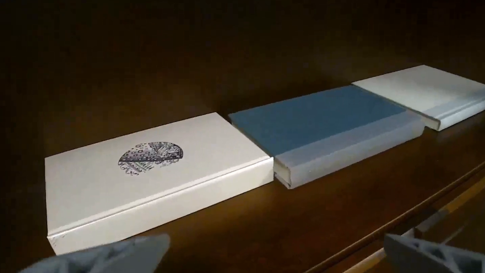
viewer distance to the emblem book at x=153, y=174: 0.346 m.
